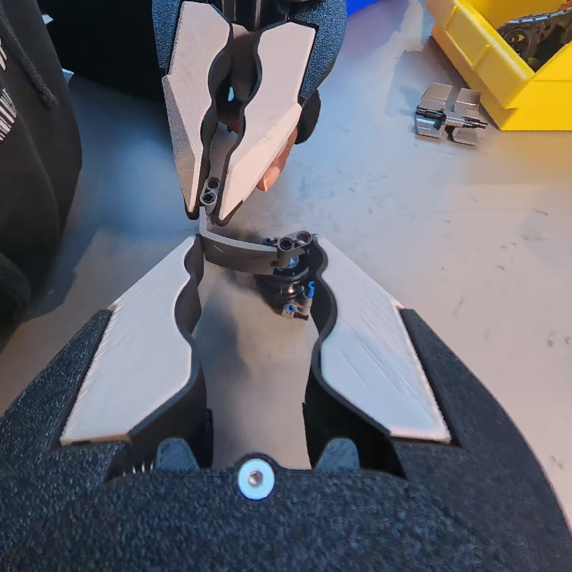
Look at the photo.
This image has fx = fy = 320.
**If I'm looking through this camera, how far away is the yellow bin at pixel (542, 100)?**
287 mm

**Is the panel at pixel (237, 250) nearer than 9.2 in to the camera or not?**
Yes

